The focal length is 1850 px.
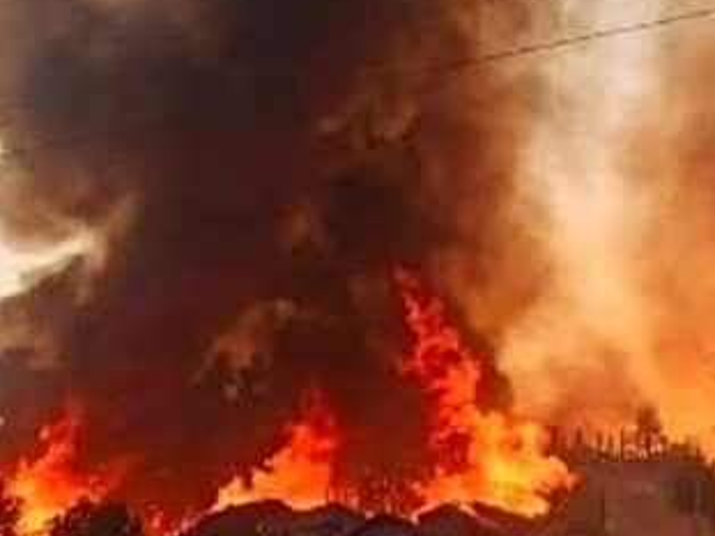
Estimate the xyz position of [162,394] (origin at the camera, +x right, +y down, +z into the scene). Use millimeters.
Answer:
(-5629, 3649, 53431)

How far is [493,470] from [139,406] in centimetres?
1159

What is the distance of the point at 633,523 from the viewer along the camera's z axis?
226 ft

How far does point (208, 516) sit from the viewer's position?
54946 mm

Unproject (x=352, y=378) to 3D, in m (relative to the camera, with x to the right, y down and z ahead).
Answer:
(-0.14, 3.28, 55.00)

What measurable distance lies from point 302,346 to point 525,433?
8.22m

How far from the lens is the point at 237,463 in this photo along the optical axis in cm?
5627

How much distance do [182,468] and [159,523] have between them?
6.02 ft

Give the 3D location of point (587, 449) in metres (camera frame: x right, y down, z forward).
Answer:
(8.07, 6.38, 64.84)

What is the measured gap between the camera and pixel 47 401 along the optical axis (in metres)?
52.9

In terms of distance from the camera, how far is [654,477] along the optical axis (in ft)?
221

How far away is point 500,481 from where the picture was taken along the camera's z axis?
5768 centimetres

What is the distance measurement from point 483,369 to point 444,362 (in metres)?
1.31

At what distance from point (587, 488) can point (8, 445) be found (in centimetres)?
2102

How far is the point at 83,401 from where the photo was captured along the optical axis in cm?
5268

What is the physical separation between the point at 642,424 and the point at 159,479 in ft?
61.6

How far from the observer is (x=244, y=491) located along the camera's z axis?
56.0m

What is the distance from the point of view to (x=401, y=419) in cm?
5539
